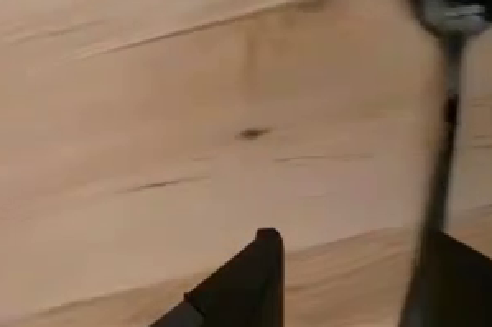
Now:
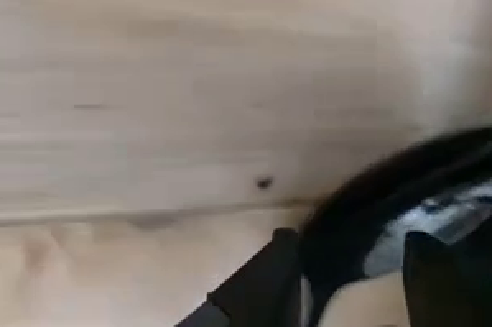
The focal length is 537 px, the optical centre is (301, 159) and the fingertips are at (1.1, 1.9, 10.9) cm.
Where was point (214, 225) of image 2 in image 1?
[350, 3]
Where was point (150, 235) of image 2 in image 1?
[313, 17]
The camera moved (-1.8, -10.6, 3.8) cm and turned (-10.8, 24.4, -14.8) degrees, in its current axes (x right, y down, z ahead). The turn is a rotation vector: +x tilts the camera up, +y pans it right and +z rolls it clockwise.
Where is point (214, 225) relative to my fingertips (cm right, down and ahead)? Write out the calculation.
Same point in image 1: (350, 3)
Lens distortion: small
Corrected for the turn = (350, 3) rotated by (10.8, -24.4, 14.8) degrees = (170, -135)
Shift in y = -135 − 225 = -360 px
Pixels from centre = -135 − 159 = -294 px
Depth = (focal length × move down − pixels from centre × move ahead) / shift = (537 × (-10.6) − (-294) × 3.8) / (-360) = (-5692.2 − (-1117.2)) / (-360) = -4575 / (-360) = 12.7 cm
Right of the camera = (x − centre x) × depth / focal length = (214 − 301) × 12.7 / 537 = -2.1 cm
Down from the camera = (y − centre y) × depth / focal length = (225 − 159) × 12.7 / 537 = 1.6 cm
Offset = (right, down, depth) − fingertips = (-2.1, 1.6, 12.7) − (1.1, 1.9, 10.9) = (-3.2, -0.3, 1.8) cm
Is that point where the fingertips would close? no
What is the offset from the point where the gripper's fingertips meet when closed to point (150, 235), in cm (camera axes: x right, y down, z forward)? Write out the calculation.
Same point in image 1: (313, 17)
Lens distortion: small
Corrected for the turn = (313, 17) rotated by (10.8, -24.4, 14.8) degrees = (124, -137)
Shift in y = -137 − 235 = -372 px
Pixels from centre = -137 − 159 = -296 px
Depth = (focal length × move down − pixels from centre × move ahead) / shift = (537 × (-10.6) − (-296) × 3.8) / (-372) = (-5692.2 − (-1124.8)) / (-372) = -4567.4 / (-372) = 12.3 cm
Right of the camera = (x − centre x) × depth / focal length = (150 − 301) × 12.3 / 537 = -3.5 cm
Down from the camera = (y − centre y) × depth / focal length = (235 − 159) × 12.3 / 537 = 1.7 cm
Offset = (right, down, depth) − fingertips = (-3.5, 1.7, 12.3) − (1.1, 1.9, 10.9) = (-4.6, -0.2, 1.4) cm
Is that point where the fingertips would close? maybe
